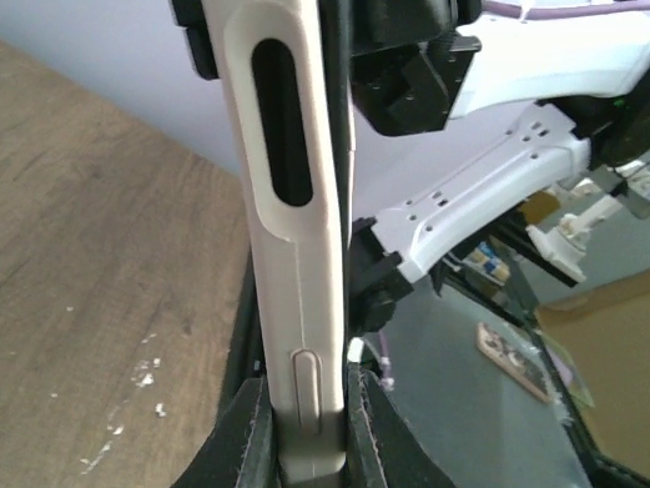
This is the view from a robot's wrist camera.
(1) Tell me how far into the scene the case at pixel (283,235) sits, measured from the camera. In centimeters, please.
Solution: 6.4 cm
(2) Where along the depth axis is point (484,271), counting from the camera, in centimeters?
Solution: 104.7 cm
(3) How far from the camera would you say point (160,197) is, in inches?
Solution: 22.4 in
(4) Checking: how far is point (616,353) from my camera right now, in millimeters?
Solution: 3102 mm
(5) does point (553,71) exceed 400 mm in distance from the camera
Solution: No
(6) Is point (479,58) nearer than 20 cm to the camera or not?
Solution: No
